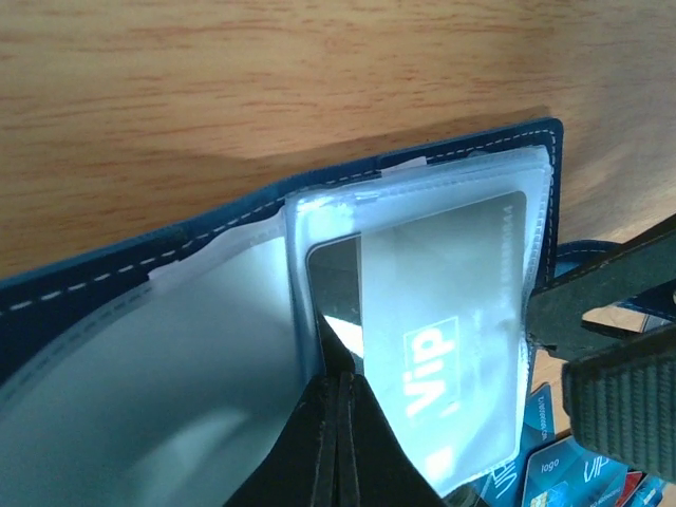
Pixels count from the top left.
camera-to-point at <541, 431> minus camera-to-point at <310, 244> in centimeters? Roughly is fine.
9 cm
How far is the point at <29, 52> from where the picture was taken in centimeters? Roughly is fine.
6 cm
What's the camera's distance to the point at <284, 15> in centimeters? Roughly is fine.
7 cm
How far is the point at <420, 308> from me, looking through this camera in centimeters? Roughly is fine.
9 cm
how far away is the point at <158, 364> from the camera in this shot
I need it in centimeters. Roughly is fine.
7 cm
At what distance from the camera does the point at <195, 95> appear in centimeters? Roughly is fine.
7 cm
From the point at <29, 52>, how far is the point at <195, 95> in centimeters? Roughly is fine.
2 cm
